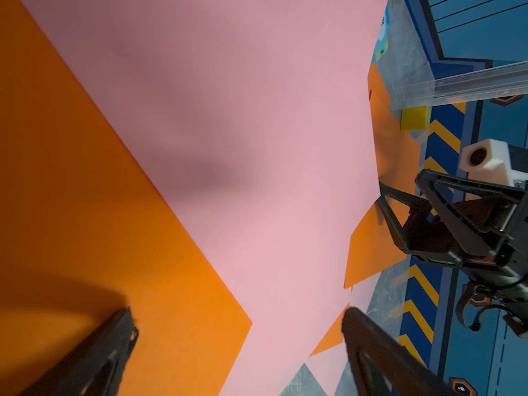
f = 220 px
Give the along-axis distance from the fingertip plane to the pink sheet located at (227, 88). [inches]

2.5 in.

Going by the picture from the wrist, should the gripper shift up or shift down to point at the pink sheet located at (227, 88)?

Up.

